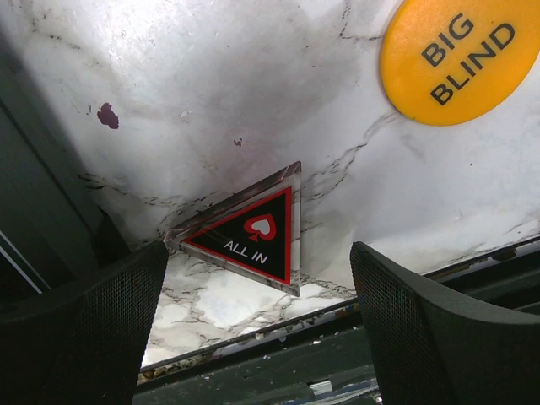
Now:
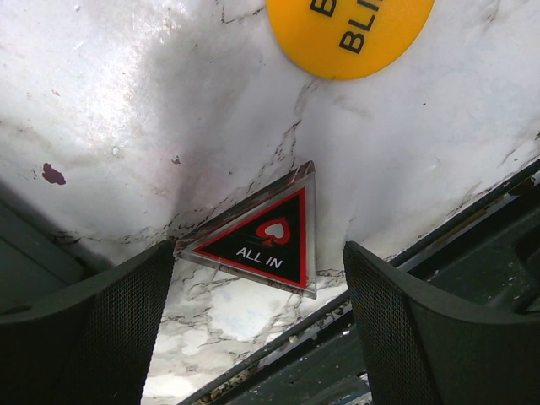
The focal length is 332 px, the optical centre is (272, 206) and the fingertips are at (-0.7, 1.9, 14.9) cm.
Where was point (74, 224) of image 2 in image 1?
[106, 170]
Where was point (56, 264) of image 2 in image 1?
[83, 206]
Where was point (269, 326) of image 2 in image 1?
[250, 320]
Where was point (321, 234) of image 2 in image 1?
[334, 248]
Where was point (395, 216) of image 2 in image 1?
[406, 250]
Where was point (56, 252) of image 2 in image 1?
[84, 194]
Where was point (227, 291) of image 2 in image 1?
[227, 276]
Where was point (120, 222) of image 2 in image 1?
[154, 182]
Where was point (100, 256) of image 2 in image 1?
[117, 209]
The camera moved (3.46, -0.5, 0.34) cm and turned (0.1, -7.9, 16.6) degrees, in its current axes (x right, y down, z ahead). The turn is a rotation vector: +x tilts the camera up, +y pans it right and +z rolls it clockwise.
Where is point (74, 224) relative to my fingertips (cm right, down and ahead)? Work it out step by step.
In image 1: (106, 170)
Lens distortion: small
Without the rotation = (106, 170) rotated by (-0.1, 7.9, -16.6) degrees = (156, 212)
Disparity in x = 156 - 74 = 82 px
Pixels from centre = 156 - 272 = -116 px
Depth = (focal length * move right - pixels from centre * move ahead) / disparity = (332 * 3.46 - (-116) * 0.34) / 82 = (1148.72 - (-39.44)) / 82 = 1188.16 / 82 = 14.5 cm
Right of the camera: about -8.8 cm
Down from the camera: about 0.8 cm
Offset = (right, down, depth) - fingertips = (-8.8, 0.8, 14.5) - (-0.7, 1.9, 14.9) = (-8.1, -1.1, -0.4) cm
Between the fingers? no
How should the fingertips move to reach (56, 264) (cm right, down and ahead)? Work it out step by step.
In image 1: (83, 206)
Lens distortion: small
Without the rotation = (83, 206) rotated by (-0.1, 7.9, -16.6) degrees = (146, 251)
Disparity in x = 146 - 56 = 90 px
Pixels from centre = 146 - 272 = -126 px
Depth = (focal length * move right - pixels from centre * move ahead) / disparity = (332 * 3.46 - (-126) * 0.34) / 90 = (1148.72 - (-42.84)) / 90 = 1191.56 / 90 = 13.2 cm
Right of the camera = (x - centre x) * depth / focal length = (56 - 272) * 13.2 / 332 = -8.6 cm
Down from the camera = (y - centre y) * depth / focal length = (264 - 206) * 13.2 / 332 = 2.3 cm
Offset = (right, down, depth) - fingertips = (-8.6, 2.3, 13.2) - (-0.7, 1.9, 14.9) = (-7.9, 0.4, -1.7) cm
Between the fingers? no
